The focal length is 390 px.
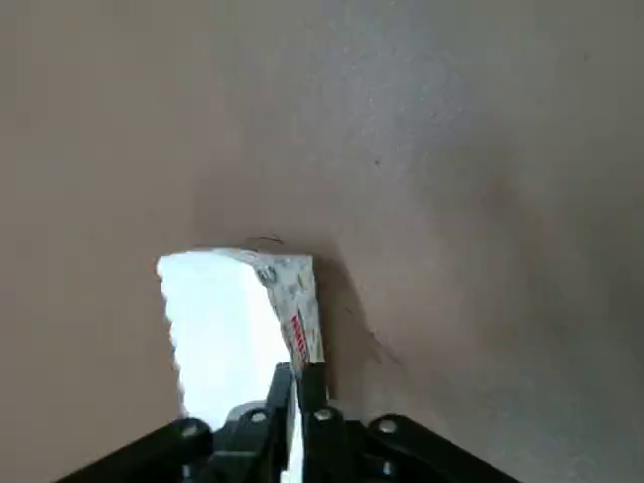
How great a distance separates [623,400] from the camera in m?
0.156

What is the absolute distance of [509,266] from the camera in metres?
0.162

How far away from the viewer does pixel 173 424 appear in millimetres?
104

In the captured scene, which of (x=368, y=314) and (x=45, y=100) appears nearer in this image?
(x=368, y=314)

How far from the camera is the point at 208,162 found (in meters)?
0.209

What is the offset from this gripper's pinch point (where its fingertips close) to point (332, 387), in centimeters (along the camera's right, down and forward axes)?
(1.3, 2.2, 5.1)

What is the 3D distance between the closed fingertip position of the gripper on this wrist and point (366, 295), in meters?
0.053

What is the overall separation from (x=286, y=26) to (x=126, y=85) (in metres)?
0.104

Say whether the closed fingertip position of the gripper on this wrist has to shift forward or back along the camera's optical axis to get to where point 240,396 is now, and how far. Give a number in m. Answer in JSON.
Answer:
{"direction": "forward", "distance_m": 0.037}

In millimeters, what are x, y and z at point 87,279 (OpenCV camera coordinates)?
(-161, 25, 264)

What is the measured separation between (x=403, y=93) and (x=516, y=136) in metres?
0.049

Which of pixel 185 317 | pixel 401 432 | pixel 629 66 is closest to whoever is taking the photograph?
pixel 401 432

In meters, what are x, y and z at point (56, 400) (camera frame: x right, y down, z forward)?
(-0.211, 0.125, 0.306)

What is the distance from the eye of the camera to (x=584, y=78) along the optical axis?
0.462 feet

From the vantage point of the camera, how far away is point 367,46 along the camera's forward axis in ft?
0.547

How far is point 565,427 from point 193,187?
213 millimetres

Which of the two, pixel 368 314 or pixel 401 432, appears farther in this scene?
pixel 368 314

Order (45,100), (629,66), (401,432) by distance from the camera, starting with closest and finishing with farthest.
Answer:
(401,432) → (629,66) → (45,100)

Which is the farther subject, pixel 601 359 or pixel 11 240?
pixel 11 240

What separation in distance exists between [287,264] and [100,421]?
9.17 inches

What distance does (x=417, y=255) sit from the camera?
0.176 meters

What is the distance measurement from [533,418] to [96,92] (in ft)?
0.946

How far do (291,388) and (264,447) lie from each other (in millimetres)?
41

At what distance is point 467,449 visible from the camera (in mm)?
185

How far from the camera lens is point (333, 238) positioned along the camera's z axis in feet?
0.624

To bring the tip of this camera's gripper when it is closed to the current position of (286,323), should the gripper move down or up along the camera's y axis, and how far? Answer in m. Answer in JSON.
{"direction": "up", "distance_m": 0.024}

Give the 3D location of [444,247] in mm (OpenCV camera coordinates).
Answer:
(53, 2, 171)
